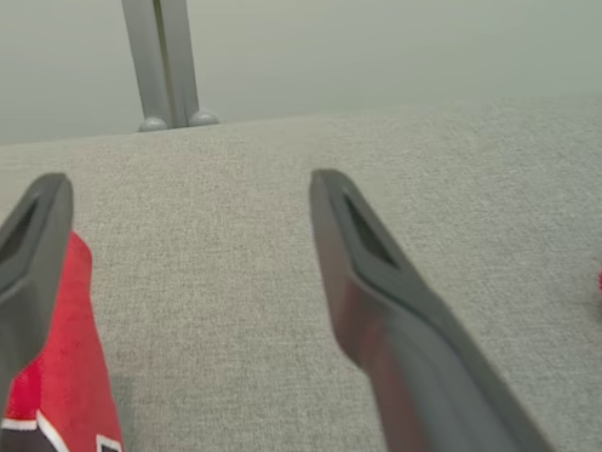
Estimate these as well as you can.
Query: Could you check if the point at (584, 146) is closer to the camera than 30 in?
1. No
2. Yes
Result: 2. Yes
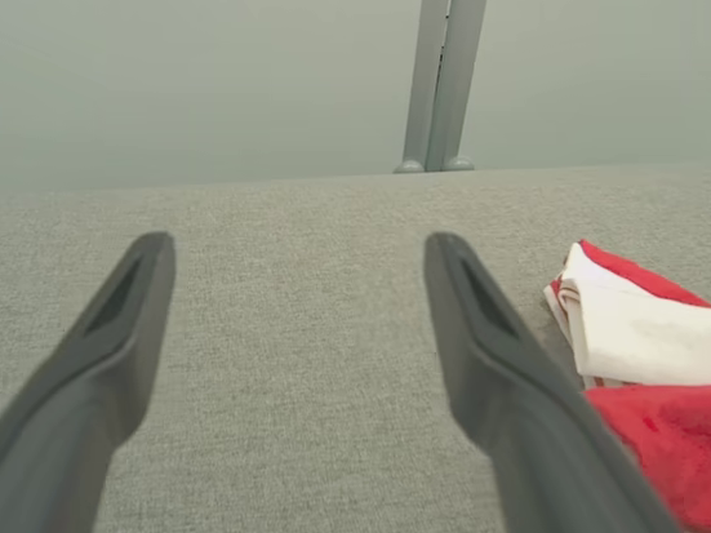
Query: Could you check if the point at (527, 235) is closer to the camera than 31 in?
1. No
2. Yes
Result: 2. Yes
